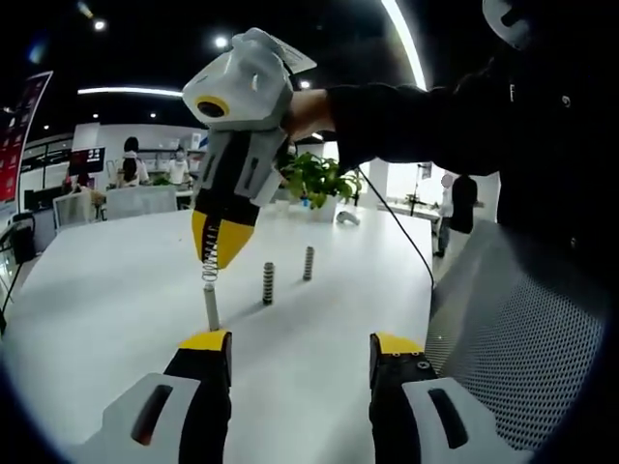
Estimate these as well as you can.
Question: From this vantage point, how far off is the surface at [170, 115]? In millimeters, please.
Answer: 3049 mm

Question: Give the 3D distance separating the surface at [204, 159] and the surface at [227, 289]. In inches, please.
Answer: 8 in

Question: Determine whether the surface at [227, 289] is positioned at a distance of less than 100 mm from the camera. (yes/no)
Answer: No

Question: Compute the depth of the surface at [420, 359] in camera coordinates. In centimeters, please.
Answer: 7 cm

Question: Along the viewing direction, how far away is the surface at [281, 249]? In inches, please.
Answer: 20 in

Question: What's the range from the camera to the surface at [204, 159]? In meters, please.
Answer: 0.17 m

